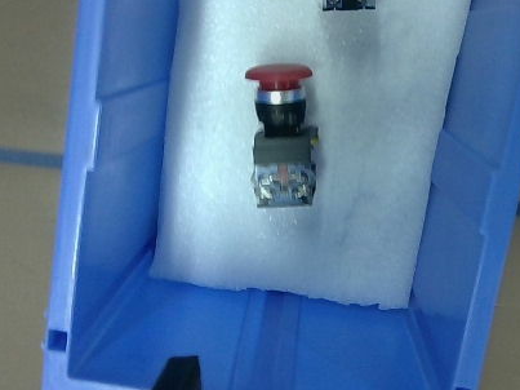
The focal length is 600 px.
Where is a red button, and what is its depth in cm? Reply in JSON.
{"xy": [272, 75], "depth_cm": 32.7}
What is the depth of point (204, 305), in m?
0.362
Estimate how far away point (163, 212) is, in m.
0.372
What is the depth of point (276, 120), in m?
0.336
